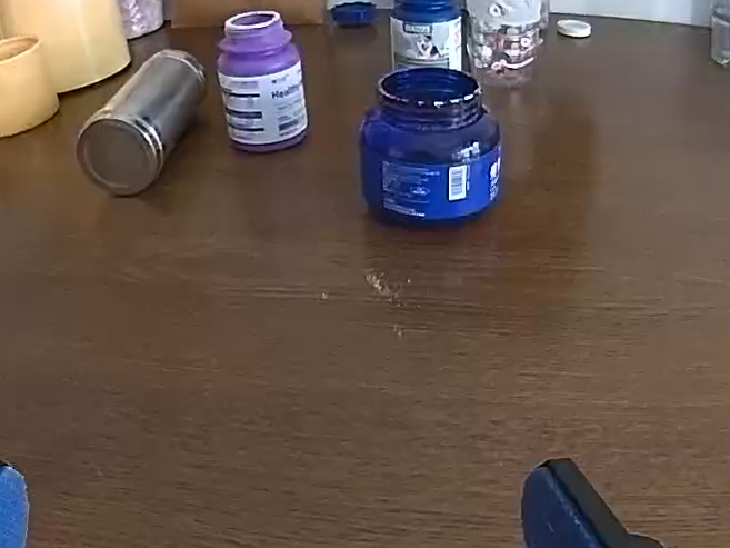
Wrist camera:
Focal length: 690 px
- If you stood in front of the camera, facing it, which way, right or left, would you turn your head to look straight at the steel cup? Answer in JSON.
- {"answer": "right"}
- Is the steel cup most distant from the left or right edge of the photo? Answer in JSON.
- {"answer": "right"}
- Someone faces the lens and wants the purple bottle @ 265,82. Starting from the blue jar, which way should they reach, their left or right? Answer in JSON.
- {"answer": "right"}
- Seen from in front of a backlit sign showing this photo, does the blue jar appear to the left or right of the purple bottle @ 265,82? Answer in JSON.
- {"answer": "right"}
